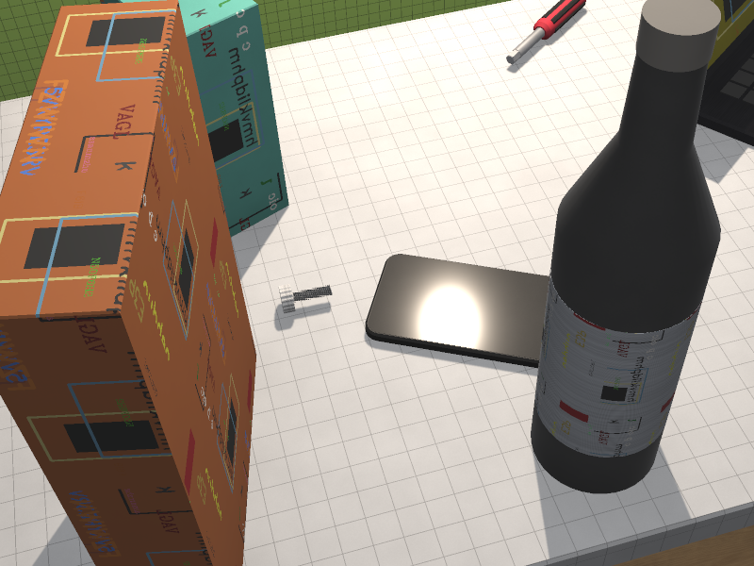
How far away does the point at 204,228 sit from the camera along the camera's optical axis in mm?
505

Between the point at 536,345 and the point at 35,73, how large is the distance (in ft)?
2.354

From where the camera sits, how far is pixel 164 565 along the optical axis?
0.482 meters

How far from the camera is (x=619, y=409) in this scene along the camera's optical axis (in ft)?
1.728

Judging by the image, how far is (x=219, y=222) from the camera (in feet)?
1.807

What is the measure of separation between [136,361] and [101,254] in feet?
0.133

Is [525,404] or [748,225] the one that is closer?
[525,404]

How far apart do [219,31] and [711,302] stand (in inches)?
14.58

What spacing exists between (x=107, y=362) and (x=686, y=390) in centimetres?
40.2

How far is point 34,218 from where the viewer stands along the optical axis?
0.375 m

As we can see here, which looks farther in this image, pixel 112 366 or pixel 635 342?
pixel 635 342

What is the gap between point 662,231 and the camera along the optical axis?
1.450ft

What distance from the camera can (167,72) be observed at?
43.8cm

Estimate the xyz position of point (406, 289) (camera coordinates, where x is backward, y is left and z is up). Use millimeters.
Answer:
(-693, -20, -4)

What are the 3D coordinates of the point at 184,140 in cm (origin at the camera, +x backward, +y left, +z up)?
(-46.7, 8.9, 6.6)

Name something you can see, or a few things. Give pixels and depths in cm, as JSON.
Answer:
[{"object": "bottle", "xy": [630, 267], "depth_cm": 45.1}, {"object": "phone", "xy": [460, 309], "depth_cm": 67.9}]

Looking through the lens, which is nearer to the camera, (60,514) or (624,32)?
(60,514)

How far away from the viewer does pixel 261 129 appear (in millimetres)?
700
